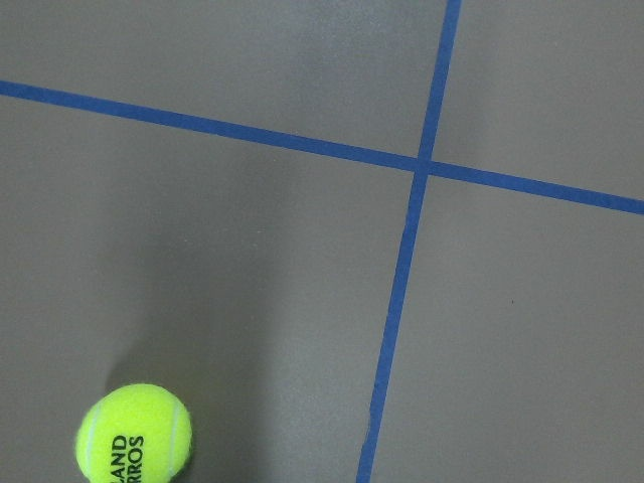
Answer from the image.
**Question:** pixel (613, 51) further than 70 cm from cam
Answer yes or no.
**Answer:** No

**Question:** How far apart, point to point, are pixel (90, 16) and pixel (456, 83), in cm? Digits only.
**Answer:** 26

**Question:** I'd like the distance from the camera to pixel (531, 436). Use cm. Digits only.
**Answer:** 34

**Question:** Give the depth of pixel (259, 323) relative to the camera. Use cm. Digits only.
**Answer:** 34

